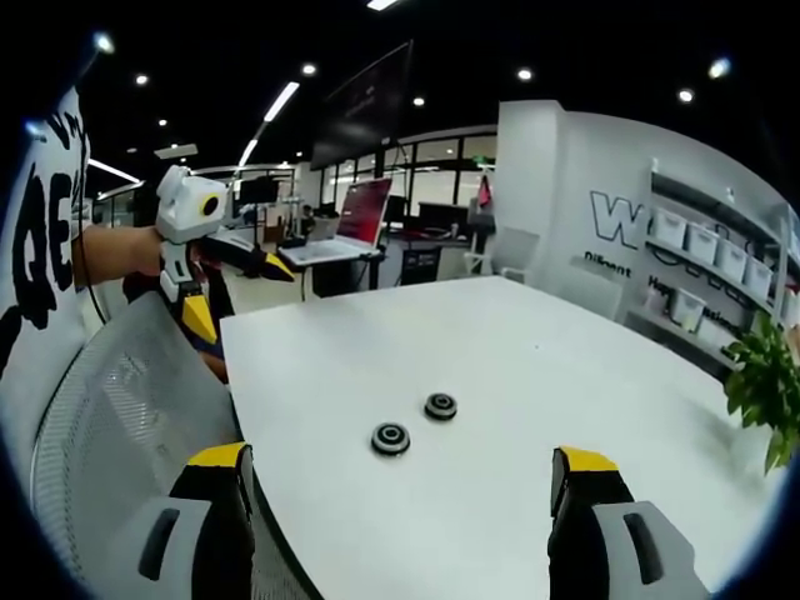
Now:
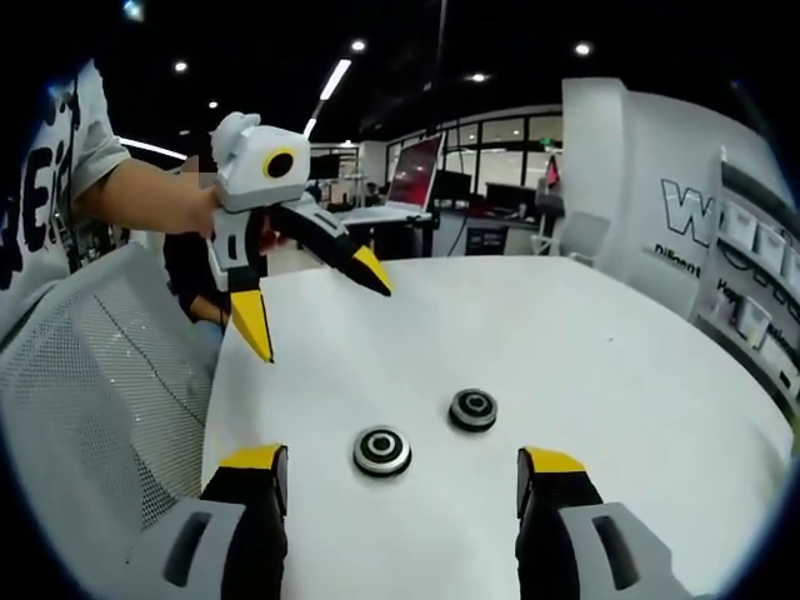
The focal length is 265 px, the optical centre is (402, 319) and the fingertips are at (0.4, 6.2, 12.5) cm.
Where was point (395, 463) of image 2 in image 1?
[402, 445]
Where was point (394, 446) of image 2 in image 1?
[399, 434]
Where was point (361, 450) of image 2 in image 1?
[378, 437]
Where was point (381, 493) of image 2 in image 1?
[395, 464]
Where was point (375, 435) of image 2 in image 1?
[386, 428]
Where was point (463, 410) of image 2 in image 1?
[434, 406]
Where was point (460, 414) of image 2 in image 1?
[433, 409]
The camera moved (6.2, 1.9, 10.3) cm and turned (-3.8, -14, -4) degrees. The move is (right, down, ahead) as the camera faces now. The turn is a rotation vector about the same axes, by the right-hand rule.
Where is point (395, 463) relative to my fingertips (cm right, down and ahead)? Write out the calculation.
Match in image 1: (402, 445)
Lens distortion: large, but it has little effect on this depth
Corrected for the turn = (402, 445) rotated by (3.8, 14, 4) degrees = (459, 429)
Disparity in x = 459 - 395 = 64 px
Pixels from centre = 459 - 402 = 57 px
Depth = (focal length * move right - pixels from centre * move ahead) / disparity = (265 * 6.2 - 57 * 10.3) / 64 = (1643 - 587.1) / 64 = 1055.9 / 64 = 16.5 cm
Right of the camera ~ -0.5 cm
Down from the camera ~ 10.1 cm
From the fingertips = (right, down, depth) - fingertips = (-0.5, 10.1, 16.5) - (0.4, 6.2, 12.5) = (-0.9, 3.9, 4.0) cm
Is that point where the fingertips would close? no
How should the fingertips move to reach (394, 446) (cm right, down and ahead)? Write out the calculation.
Match in image 1: (399, 434)
Lens distortion: small
Corrected for the turn = (399, 434) rotated by (3.8, 14, 4) degrees = (457, 418)
Disparity in x = 457 - 394 = 63 px
Pixels from centre = 457 - 402 = 55 px
Depth = (focal length * move right - pixels from centre * move ahead) / disparity = (265 * 6.2 - 55 * 10.3) / 63 = (1643 - 566.5) / 63 = 1076.5 / 63 = 17.1 cm
Right of the camera ~ -0.6 cm
Down from the camera ~ 9.0 cm
From the fingertips = (right, down, depth) - fingertips = (-0.6, 9.0, 17.1) - (0.4, 6.2, 12.5) = (-1.0, 2.8, 4.6) cm
Is that point where the fingertips would close? no
